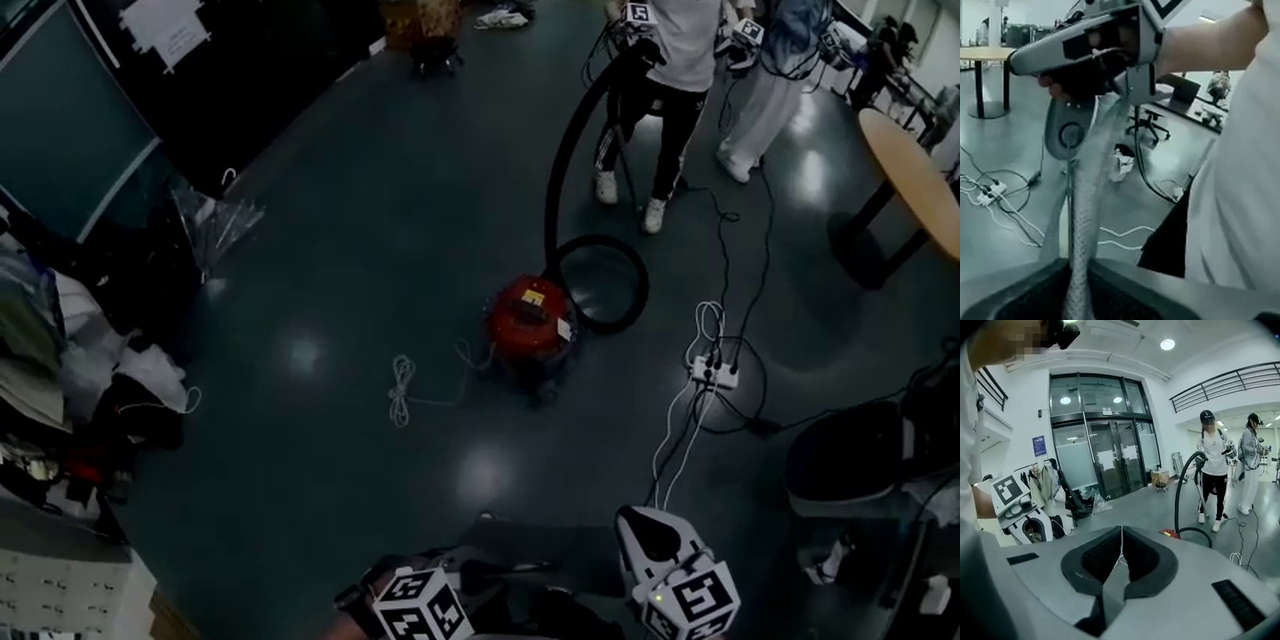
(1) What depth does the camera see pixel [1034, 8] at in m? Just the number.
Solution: 3.85
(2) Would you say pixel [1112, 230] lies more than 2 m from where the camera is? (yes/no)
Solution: no
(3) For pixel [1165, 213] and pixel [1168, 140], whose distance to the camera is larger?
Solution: pixel [1168, 140]
